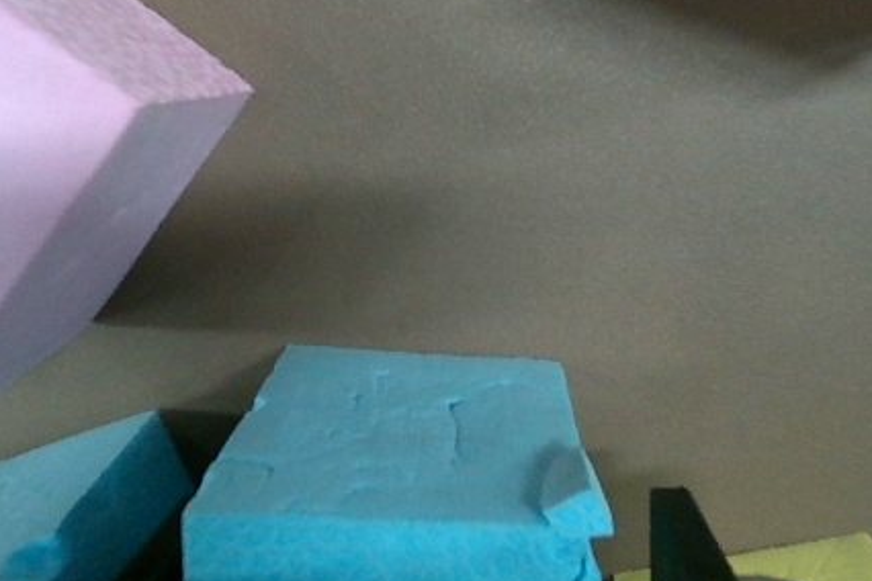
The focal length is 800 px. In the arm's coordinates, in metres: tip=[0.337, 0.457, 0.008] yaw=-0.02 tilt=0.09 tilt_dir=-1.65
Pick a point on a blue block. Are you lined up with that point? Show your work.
Blue block: at (387, 543)
Spot straight below the gripper: (439, 506)
Error right in the image: about -0.003 m
Error up in the image: about 0.025 m (as if seen from straight overhead; perspective puts the point's pixel below the landing spot)
Image right, in the arm's axes = (cos(yaw), sin(yaw)) = (cos(-0.02), sin(-0.02)) = (1.000, -0.020)
Image up, in the arm's axes = (-sin(yaw), cos(yaw)) = (0.020, 1.000)
Move = error right * image right + error up * image up = -0.003 * (1.000, -0.020) + 0.025 * (0.020, 1.000) = (-0.003, 0.025) m
Target = tip + move = (0.337, 0.457) + (-0.003, 0.025) = (0.334, 0.482) m
Distance to move = sqrt((-0.003)^2 + 0.025^2) = 0.025 m
Lined up (within 0.02 m)? 0.025 >= 0.02, so no
